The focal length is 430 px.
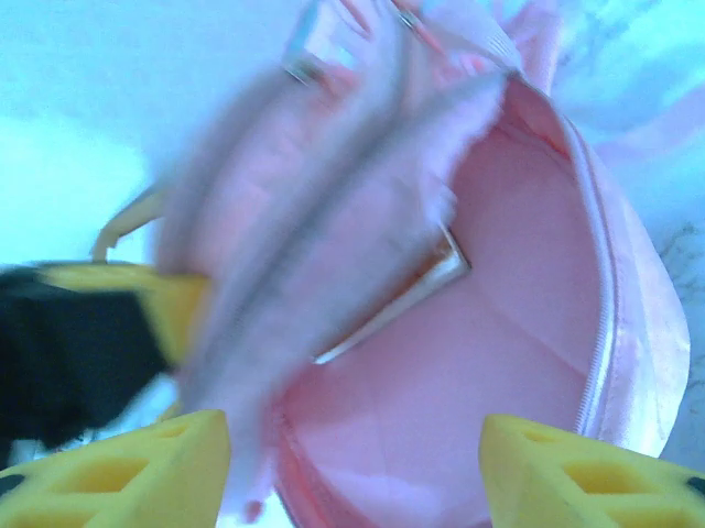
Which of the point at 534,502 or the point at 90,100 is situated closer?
the point at 534,502

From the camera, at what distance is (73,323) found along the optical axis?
0.500 ft

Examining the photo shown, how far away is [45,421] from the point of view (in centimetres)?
15.4

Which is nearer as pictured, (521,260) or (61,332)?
(61,332)

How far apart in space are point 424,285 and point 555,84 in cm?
20.2

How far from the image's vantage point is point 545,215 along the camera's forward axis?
26.6 cm

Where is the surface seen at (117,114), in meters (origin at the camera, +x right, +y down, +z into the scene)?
(-0.301, -0.196, 0.551)

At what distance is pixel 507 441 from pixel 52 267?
19.4 cm

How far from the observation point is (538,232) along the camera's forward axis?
0.27 m

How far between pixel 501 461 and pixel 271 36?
0.54 metres

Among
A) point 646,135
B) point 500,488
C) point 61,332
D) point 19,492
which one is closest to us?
point 19,492

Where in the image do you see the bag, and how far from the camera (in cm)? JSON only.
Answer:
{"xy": [496, 363], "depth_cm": 27.0}

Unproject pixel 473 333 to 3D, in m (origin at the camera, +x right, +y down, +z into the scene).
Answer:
(0.079, 0.044, 0.284)

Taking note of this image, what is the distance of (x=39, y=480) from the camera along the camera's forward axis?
63 millimetres

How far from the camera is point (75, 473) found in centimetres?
6.7

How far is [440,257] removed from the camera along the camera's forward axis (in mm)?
285

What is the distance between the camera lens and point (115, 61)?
0.49m

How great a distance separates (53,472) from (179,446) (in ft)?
0.06
